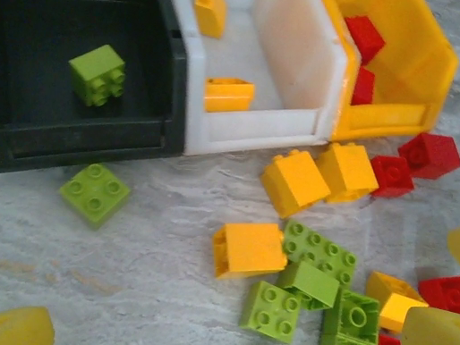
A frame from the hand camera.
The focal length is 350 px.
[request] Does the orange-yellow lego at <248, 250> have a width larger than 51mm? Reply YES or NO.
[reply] NO.
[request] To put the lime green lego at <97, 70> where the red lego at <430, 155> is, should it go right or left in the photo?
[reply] right
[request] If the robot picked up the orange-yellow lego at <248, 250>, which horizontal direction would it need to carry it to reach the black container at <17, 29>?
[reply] left
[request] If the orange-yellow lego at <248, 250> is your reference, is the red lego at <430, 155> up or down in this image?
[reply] up
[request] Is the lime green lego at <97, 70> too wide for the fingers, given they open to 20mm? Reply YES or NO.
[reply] YES.
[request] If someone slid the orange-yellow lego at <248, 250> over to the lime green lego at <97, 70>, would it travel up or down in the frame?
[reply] up
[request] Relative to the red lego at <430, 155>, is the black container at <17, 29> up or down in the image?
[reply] up
